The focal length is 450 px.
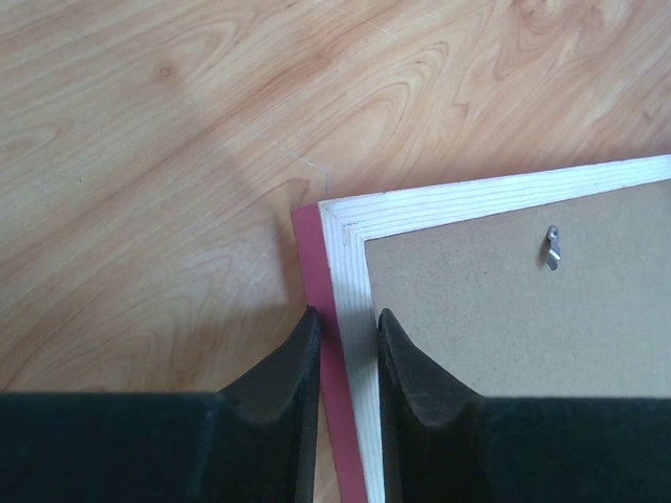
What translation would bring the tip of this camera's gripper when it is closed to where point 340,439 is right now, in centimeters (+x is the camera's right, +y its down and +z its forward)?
(-0.4, 4.3, 0.1)

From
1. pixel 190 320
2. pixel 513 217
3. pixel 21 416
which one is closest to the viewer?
pixel 21 416

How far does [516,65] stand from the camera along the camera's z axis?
8.52 inches

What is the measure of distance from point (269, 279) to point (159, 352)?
0.129 ft

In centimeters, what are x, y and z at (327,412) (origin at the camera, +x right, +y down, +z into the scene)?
(-0.3, 5.4, 15.1)

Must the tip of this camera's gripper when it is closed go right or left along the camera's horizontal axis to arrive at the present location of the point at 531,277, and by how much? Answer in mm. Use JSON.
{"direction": "right", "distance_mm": 83}

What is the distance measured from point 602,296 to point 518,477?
238 millimetres

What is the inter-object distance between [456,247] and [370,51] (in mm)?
82

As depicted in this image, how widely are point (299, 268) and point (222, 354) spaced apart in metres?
0.037

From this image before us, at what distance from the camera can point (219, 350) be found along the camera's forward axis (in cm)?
13.9

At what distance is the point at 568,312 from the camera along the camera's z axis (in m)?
0.215

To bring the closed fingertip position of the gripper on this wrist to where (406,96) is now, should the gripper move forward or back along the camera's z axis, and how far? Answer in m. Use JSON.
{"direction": "forward", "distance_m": 0.031}

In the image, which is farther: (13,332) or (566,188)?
(566,188)

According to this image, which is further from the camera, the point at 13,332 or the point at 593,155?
the point at 593,155

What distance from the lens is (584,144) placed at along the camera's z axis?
9.62 inches

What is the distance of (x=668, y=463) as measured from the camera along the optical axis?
3.0cm

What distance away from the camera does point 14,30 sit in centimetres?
11.6

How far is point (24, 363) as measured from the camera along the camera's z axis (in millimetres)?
115

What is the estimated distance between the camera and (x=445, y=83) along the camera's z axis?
0.627ft

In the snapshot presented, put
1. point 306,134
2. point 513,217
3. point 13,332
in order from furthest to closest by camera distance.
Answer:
1. point 513,217
2. point 306,134
3. point 13,332

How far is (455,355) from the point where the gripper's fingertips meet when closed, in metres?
0.054

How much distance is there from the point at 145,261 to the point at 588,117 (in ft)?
0.790

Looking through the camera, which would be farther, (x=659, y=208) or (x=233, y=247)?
(x=659, y=208)

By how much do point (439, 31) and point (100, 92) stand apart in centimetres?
13.6

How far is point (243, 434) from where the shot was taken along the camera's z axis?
0.045 meters

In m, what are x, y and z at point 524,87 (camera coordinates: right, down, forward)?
(0.093, -0.081, 0.219)

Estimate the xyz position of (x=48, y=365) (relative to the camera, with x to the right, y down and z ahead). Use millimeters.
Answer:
(-73, 29, 117)
